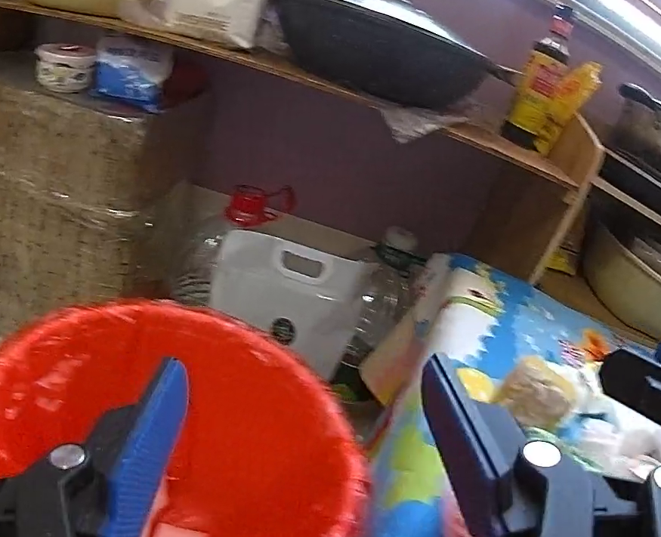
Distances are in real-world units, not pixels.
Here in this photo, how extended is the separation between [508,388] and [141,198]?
1.843ft

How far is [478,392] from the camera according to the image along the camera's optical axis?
15.77 inches

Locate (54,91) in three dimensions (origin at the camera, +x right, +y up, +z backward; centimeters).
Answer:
(-40.2, 25.6, -55.9)

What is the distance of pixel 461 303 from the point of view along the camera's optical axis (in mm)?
540

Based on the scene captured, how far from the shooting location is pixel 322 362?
0.787 meters

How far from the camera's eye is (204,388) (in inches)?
15.40

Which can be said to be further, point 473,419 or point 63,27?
point 63,27

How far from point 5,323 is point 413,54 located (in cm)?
89.0

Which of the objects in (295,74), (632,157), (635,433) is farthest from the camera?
(632,157)

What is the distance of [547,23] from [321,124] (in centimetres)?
49.7

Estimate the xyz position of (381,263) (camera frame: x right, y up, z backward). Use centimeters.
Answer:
(9.2, 0.9, -83.1)

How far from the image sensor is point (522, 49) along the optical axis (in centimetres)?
77.2

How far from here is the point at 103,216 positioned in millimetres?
642

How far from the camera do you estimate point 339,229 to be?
972 mm

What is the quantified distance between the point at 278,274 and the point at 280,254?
35 mm

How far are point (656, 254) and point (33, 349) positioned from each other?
0.869 m

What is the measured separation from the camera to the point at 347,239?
96.9 cm

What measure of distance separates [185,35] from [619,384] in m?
0.620

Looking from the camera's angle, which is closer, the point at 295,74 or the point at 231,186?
the point at 295,74

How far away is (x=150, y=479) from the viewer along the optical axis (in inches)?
3.24

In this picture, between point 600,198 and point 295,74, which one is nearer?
point 295,74

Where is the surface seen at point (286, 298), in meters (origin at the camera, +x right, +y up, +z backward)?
(-0.070, -0.049, -0.751)

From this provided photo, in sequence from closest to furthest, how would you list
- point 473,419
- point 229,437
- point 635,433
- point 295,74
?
point 473,419, point 635,433, point 229,437, point 295,74
